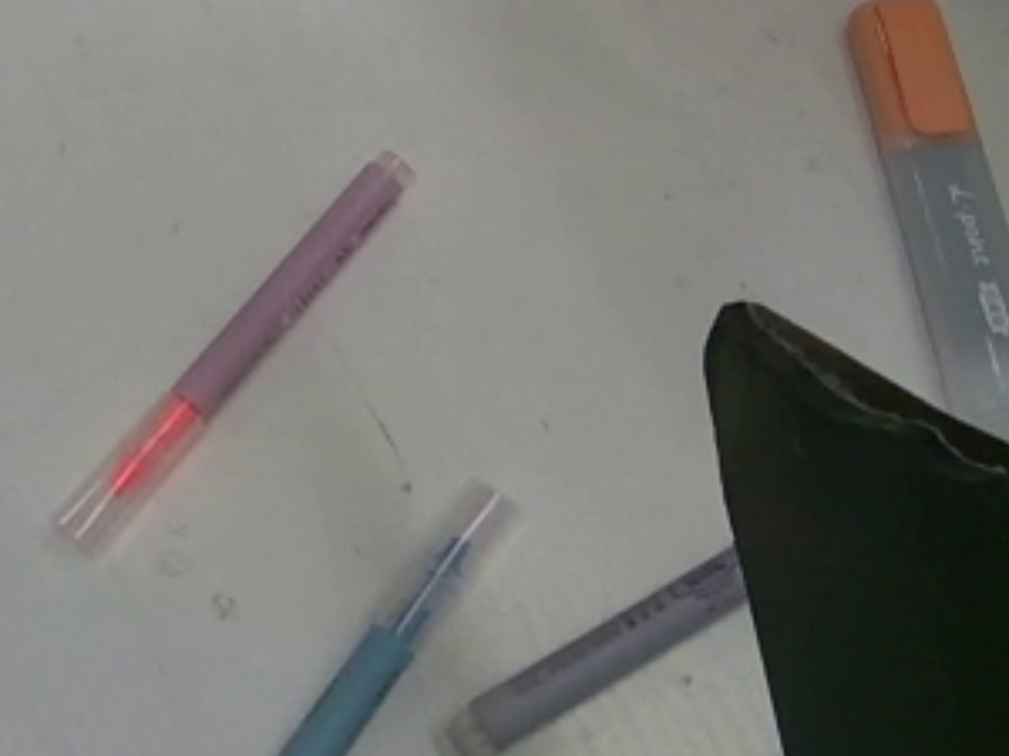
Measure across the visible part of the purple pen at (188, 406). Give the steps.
True size ≈ 12.2 cm
Opposite edges: (71, 540), (405, 163)
Apparent size = sqrt((405 - 71)^2 + (540 - 163)^2) = 504 px
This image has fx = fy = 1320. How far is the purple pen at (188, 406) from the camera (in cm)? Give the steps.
Distance from the camera = focal length * true size / apparent size = 1320 * 12.2 / 504 = 32.0 cm
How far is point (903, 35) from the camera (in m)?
0.333
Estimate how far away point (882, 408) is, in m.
0.110
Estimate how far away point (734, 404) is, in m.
0.142
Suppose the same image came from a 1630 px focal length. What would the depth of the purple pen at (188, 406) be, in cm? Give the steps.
Distance from the camera = focal length * true size / apparent size = 1630 * 12.2 / 504 = 39.5 cm
